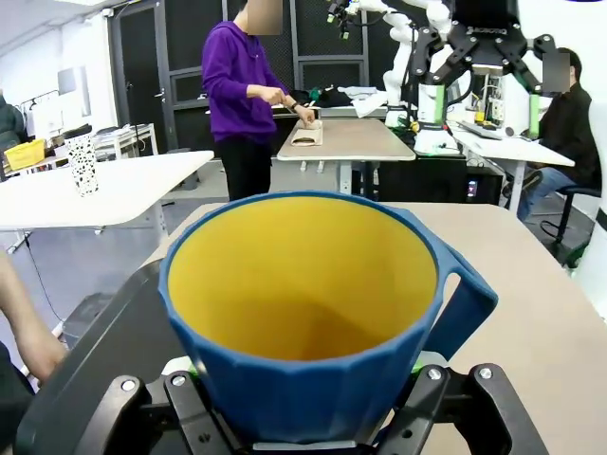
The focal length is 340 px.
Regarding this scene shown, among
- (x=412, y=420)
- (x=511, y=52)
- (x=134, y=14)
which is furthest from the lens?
(x=134, y=14)

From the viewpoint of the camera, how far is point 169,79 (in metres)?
4.093

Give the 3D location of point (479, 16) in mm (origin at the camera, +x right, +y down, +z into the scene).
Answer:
(164, -201, 243)

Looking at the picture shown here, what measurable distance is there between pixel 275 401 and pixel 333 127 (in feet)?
6.844

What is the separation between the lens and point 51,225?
0.659 metres

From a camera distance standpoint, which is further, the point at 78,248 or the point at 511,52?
the point at 78,248

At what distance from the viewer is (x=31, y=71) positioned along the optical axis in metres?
3.867

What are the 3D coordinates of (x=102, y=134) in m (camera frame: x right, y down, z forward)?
(-2.203, -1.095, 3.235)

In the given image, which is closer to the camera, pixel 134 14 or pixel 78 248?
pixel 78 248

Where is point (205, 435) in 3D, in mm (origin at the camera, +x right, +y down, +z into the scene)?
(-25, 53, 76)

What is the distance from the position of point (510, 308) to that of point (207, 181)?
3778 millimetres

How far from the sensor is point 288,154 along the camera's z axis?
56.84 inches

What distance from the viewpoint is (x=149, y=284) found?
395 mm

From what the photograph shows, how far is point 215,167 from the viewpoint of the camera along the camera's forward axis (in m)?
4.258

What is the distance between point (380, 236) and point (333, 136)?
1723mm

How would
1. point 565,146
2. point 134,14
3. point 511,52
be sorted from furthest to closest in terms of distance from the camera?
point 134,14, point 565,146, point 511,52

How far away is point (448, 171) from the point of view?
1.483 metres

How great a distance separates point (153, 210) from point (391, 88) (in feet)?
6.285

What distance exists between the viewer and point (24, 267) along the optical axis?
2129 mm

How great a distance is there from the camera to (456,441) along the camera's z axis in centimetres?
20.0

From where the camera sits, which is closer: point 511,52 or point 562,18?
point 511,52

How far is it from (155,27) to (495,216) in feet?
16.058

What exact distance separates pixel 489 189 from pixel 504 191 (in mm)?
127
